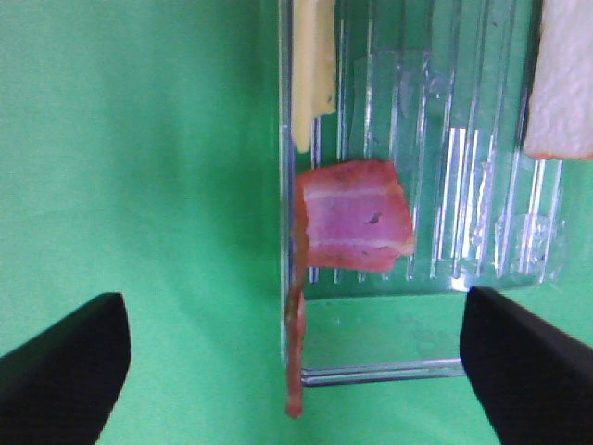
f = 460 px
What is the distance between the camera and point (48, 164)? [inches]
7.1 inches
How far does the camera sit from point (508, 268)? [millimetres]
215 millimetres
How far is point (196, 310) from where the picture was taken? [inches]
8.0 inches
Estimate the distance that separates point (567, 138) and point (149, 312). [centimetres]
18.2 centimetres
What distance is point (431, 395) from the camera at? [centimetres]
22.9 centimetres
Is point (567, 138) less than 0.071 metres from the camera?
No
